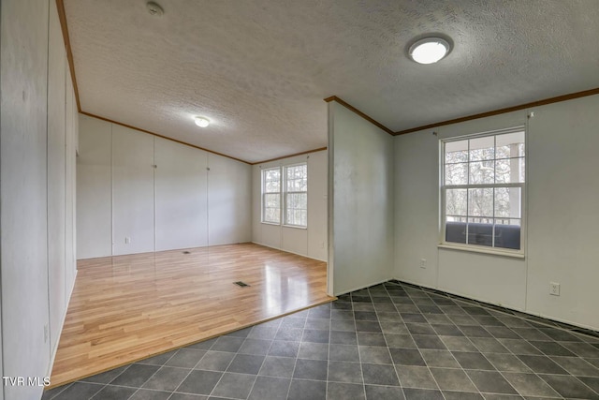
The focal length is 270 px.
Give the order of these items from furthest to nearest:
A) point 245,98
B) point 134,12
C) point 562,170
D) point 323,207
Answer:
point 323,207, point 245,98, point 562,170, point 134,12

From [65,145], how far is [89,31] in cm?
123

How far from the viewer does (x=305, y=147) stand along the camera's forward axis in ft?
18.4

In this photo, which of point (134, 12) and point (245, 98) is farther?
point (245, 98)

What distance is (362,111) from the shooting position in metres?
3.65

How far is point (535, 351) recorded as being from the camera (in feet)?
7.18

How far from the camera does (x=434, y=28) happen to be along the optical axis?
202 centimetres

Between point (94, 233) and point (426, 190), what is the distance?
6.37 meters

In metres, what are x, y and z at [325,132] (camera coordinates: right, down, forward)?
(0.45, -1.19, 4.68)

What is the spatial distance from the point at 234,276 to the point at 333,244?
1.86 metres

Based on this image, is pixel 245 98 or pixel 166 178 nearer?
pixel 245 98

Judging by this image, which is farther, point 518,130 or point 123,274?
point 123,274

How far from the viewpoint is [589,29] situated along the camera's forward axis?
1.89 m

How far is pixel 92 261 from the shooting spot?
519 cm

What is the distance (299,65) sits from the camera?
271cm

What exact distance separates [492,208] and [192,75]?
4.03 metres

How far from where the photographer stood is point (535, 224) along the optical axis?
9.48 ft

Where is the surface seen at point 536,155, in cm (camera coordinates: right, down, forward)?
(258, -48, 289)

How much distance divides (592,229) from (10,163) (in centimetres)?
438

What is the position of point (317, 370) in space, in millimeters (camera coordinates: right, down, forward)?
(133, 1245, 1940)

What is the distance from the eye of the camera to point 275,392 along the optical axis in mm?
1717

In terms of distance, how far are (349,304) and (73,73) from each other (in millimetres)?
4753

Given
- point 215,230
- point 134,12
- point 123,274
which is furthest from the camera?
point 215,230
